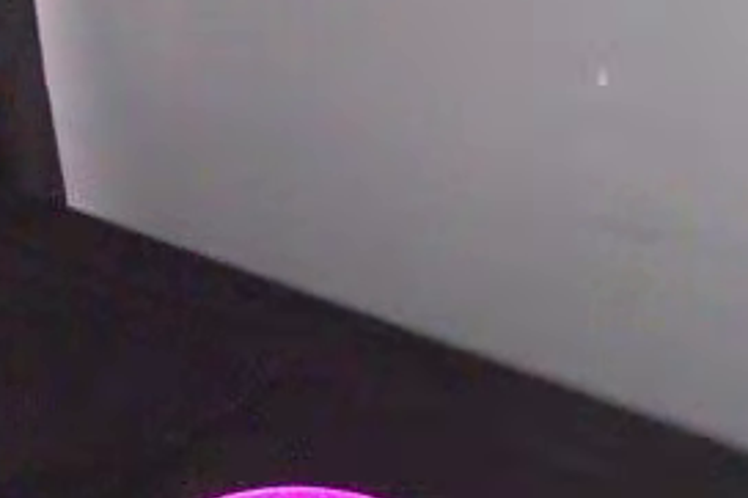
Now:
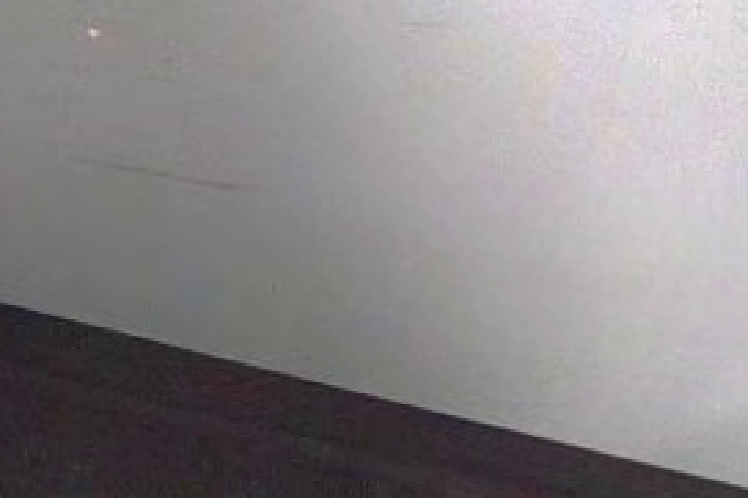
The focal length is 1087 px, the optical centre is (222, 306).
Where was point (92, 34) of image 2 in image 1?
[599, 80]
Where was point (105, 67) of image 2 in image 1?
[612, 115]
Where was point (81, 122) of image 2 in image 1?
[576, 171]
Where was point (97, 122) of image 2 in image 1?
[595, 172]
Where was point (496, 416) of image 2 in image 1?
out of view
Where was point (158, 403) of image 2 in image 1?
out of view
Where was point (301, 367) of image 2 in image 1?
out of view
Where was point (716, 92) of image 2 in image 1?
out of view
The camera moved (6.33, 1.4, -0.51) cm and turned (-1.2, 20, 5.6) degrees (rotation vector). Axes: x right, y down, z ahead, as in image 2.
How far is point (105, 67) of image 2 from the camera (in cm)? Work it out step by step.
In image 1: (612, 115)
Lens distortion: small
With the camera's turn undone = (612, 115) rotated by (1.2, -20, -5.6) degrees = (198, 85)
Disparity in x = 198 − 105 = 93 px
Pixels from centre = 198 − 222 = -24 px
Depth = (focal length × move right − pixels from centre × move ahead) / disparity = (1087 × 6.33 − (-24) × (-0.51)) / 93 = (6880.71 − 12.24) / 93 = 6868.47 / 93 = 73.9 cm
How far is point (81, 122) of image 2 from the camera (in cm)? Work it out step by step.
In image 1: (576, 171)
Lens distortion: small
With the camera's turn undone = (576, 171) rotated by (1.2, -20, -5.6) degrees = (171, 140)
Disparity in x = 171 − 81 = 90 px
Pixels from centre = 171 − 222 = -51 px
Depth = (focal length × move right − pixels from centre × move ahead) / disparity = (1087 × 6.33 − (-51) × (-0.51)) / 90 = (6880.71 − 26.01) / 90 = 6854.7 / 90 = 76.2 cm
